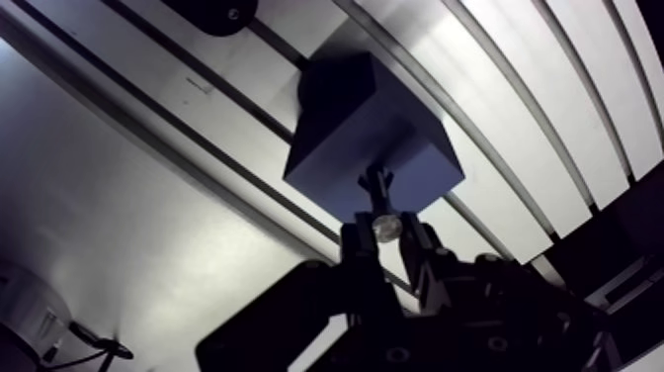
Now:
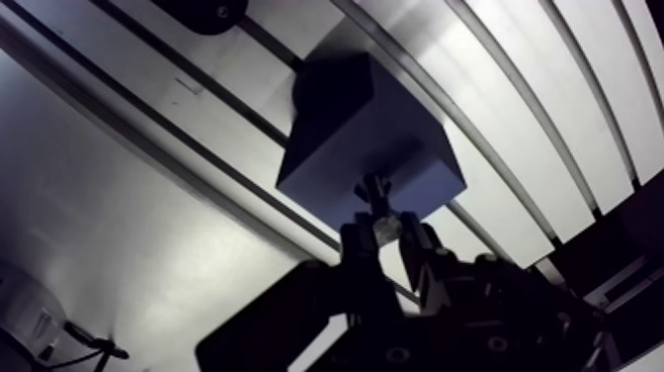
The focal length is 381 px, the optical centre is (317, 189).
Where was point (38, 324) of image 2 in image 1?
[43, 323]
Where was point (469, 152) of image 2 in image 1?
[469, 149]
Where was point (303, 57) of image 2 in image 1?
[309, 57]
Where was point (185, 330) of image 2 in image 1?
[190, 328]
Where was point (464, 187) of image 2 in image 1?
[463, 178]
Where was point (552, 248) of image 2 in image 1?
[551, 243]
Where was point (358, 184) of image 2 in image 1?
[361, 176]
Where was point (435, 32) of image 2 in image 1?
[434, 33]
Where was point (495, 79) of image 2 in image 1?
[492, 78]
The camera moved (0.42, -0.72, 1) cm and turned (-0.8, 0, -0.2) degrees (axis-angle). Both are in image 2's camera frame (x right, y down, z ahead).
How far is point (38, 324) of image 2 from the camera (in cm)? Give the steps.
In image 1: (43, 323)
Lens distortion: too large to triangulate
Estimated depth ≈ 39.4 cm
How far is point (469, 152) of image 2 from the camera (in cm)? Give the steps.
In image 1: (469, 149)
Lens distortion: too large to triangulate
Estimated depth ≈ 26.1 cm
